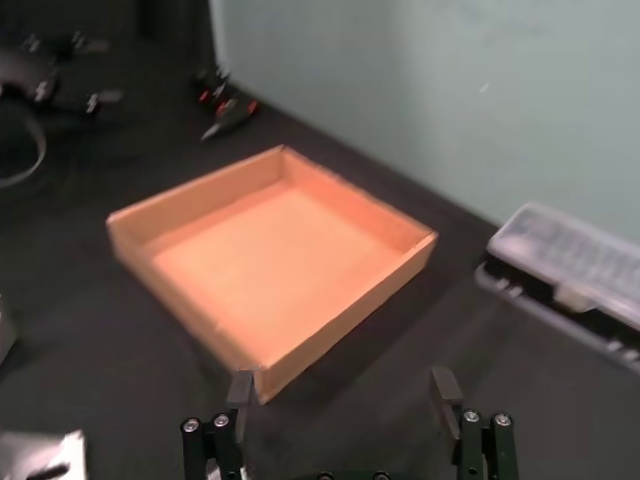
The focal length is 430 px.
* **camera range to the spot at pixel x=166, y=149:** 52.6 cm
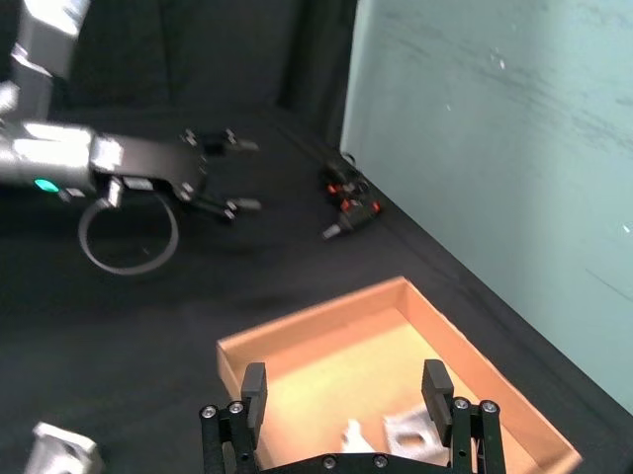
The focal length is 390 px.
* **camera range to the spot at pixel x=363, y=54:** 99.4 cm
